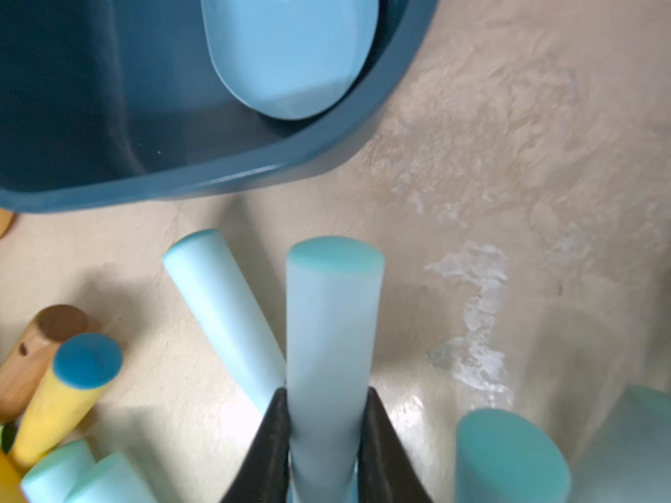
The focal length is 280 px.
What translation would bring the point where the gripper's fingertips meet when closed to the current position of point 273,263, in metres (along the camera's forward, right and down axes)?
(0.043, -0.027, -0.045)

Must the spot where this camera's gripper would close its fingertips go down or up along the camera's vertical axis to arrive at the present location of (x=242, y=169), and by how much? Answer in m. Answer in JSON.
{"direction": "up", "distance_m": 0.069}

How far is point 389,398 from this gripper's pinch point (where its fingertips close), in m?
0.049

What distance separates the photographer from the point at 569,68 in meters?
0.117

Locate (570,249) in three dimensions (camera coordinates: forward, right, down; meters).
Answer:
(0.119, 0.095, -0.001)

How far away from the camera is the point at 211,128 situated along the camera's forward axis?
0.432 ft

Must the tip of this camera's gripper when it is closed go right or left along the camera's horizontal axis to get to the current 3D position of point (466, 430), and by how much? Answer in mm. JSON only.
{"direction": "right", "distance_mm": 41}

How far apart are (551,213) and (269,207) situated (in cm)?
12.2

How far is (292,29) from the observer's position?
110mm

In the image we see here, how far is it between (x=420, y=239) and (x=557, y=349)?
69 millimetres

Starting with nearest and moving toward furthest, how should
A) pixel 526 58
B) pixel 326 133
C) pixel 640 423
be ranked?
1. pixel 326 133
2. pixel 640 423
3. pixel 526 58

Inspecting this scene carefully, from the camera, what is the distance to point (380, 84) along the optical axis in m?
0.063

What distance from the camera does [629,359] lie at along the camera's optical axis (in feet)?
0.386

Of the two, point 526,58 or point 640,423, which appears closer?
point 640,423

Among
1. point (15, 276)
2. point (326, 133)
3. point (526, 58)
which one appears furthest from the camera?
point (15, 276)

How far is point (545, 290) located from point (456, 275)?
3.5 cm

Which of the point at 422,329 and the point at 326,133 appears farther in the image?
the point at 422,329

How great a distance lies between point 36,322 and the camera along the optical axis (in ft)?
0.407

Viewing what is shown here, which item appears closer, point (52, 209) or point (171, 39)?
point (52, 209)

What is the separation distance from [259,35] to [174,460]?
0.200 m

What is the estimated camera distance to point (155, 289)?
0.484 ft

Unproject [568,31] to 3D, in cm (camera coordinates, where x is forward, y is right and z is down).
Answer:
(11.6, 9.3, -8.2)

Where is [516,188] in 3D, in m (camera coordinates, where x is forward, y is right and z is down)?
(0.121, 0.075, -0.024)

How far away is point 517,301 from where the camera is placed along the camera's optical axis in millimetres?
123

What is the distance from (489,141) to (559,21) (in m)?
0.050

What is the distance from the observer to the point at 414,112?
12.6 centimetres

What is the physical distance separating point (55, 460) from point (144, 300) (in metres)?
0.082
